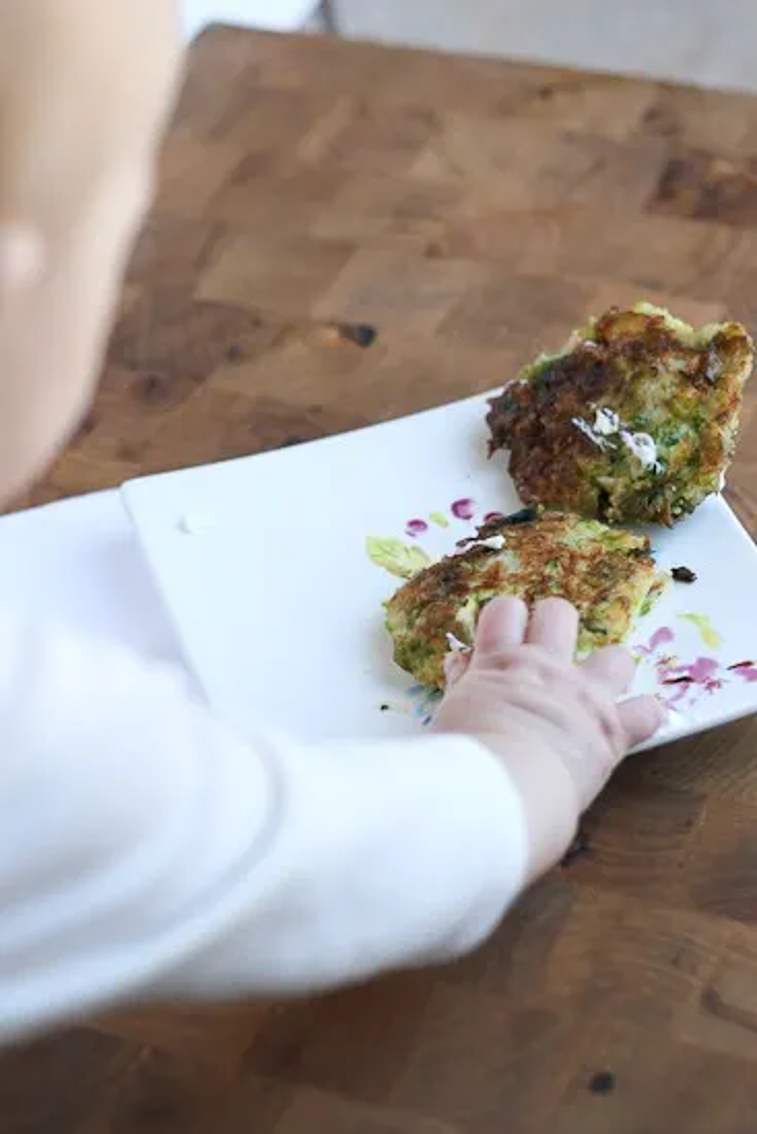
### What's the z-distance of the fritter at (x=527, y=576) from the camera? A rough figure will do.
I'd say 72 cm.

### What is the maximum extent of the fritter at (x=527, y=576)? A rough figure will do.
It's 8 cm long.

